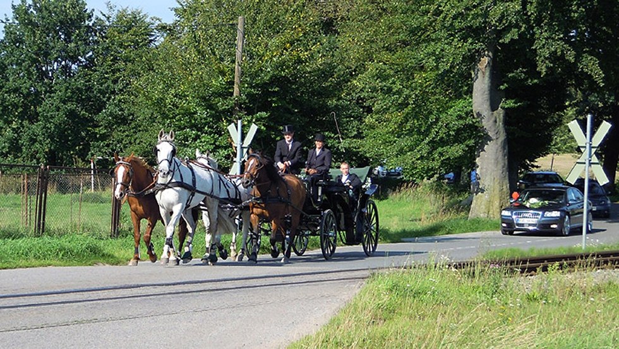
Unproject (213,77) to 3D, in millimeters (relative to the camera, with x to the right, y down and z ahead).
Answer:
(-3915, -3928, 36188)

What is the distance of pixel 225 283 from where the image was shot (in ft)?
44.2

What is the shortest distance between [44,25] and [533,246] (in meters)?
41.1

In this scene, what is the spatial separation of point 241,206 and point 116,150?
39.0 m

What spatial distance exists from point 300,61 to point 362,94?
10.5 metres

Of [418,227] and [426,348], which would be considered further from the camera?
[418,227]

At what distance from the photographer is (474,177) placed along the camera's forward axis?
3934 centimetres

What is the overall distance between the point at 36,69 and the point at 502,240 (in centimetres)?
3784

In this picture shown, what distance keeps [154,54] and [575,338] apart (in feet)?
161

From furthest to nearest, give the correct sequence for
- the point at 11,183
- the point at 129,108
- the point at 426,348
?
the point at 129,108
the point at 11,183
the point at 426,348

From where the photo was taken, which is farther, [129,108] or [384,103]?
[129,108]

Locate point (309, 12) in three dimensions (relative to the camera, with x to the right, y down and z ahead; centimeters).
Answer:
(-2, -1030, 5669)

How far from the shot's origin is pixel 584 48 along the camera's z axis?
1330 inches

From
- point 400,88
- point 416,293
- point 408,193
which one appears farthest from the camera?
point 408,193

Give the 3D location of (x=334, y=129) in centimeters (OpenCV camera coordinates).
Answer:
(119, -217, 4250)

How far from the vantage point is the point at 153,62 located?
181ft

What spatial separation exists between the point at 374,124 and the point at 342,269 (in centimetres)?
3081

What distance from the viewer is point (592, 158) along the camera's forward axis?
23547 mm

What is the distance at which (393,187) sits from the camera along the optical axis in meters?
55.2

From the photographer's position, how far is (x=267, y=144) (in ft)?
125

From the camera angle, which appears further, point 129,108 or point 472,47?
point 129,108

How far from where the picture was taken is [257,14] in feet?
164

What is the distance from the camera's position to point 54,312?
10.3 metres
